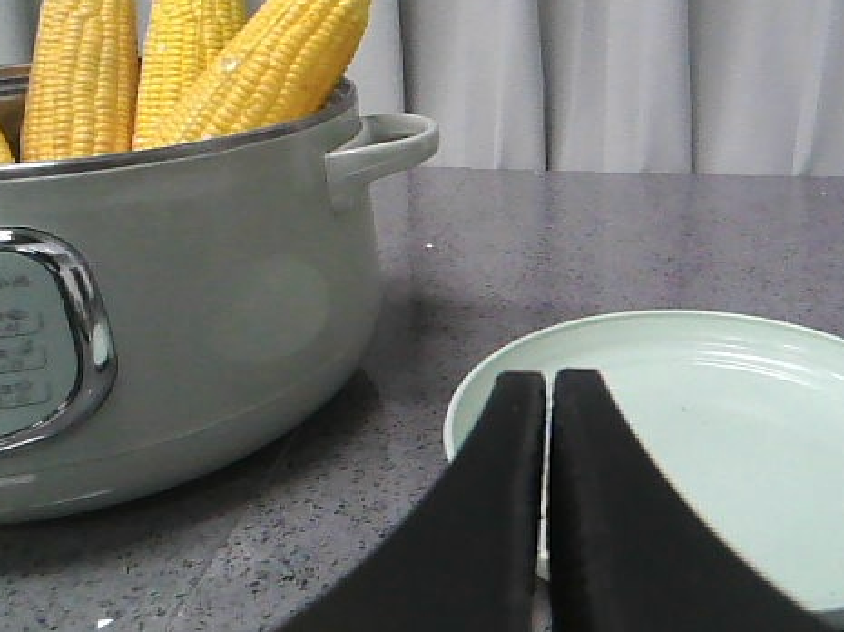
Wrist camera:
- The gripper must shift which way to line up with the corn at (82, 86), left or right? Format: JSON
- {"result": "left"}
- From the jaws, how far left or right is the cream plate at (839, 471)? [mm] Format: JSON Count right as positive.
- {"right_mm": 110}
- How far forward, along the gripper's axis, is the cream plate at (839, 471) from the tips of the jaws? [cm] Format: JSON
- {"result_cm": 18.0}
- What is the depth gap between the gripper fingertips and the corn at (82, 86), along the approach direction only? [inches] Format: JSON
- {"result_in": 12.4}
